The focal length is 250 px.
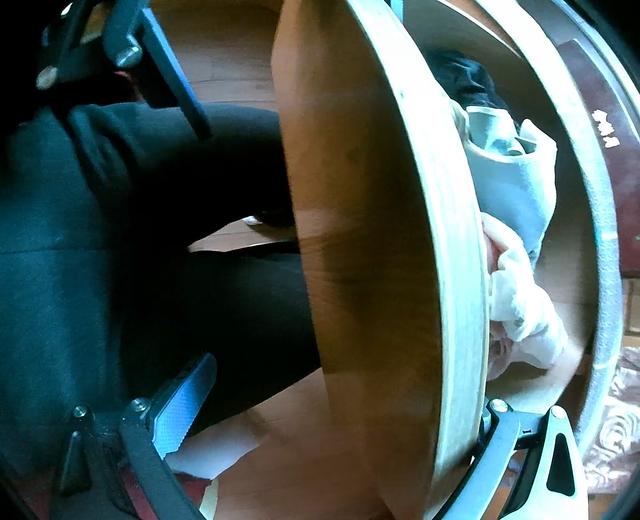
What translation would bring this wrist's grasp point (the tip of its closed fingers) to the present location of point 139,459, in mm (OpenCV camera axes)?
(-48, 11, -88)

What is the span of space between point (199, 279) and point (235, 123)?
0.17 metres

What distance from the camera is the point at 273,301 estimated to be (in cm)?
24.9

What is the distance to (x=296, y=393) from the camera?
0.77 meters

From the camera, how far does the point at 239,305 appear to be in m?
0.23

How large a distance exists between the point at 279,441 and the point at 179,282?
77.4 centimetres

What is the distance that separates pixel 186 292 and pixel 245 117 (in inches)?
8.02

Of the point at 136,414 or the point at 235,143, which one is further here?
the point at 235,143

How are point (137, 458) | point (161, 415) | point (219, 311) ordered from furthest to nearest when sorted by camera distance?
point (219, 311) → point (161, 415) → point (137, 458)

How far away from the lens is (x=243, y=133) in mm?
234

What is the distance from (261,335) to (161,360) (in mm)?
99

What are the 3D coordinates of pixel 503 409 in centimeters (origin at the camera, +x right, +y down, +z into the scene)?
(7.0, 4.8, 6.5)

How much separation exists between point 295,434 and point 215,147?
2.833 ft

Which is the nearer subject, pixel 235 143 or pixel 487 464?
pixel 487 464

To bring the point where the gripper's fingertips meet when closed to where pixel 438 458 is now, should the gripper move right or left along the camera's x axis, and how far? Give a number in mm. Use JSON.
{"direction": "right", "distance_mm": 37}

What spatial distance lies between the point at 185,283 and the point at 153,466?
190mm

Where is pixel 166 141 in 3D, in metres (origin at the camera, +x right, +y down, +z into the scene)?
(-0.140, -0.132, 0.178)

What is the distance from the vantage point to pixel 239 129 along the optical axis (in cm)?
23.0

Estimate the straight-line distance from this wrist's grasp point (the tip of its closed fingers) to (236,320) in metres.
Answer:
0.12

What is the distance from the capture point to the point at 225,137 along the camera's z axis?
221mm

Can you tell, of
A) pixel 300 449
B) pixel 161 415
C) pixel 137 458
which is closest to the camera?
pixel 137 458

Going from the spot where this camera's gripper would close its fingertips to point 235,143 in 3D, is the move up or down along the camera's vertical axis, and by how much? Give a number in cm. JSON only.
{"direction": "up", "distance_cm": 18.4}

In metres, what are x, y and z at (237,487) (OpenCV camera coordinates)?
(-0.299, 0.779, 0.677)

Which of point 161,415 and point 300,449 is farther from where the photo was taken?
point 300,449

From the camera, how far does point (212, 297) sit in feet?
0.71

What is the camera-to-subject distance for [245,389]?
234mm

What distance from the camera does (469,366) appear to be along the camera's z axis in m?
0.06
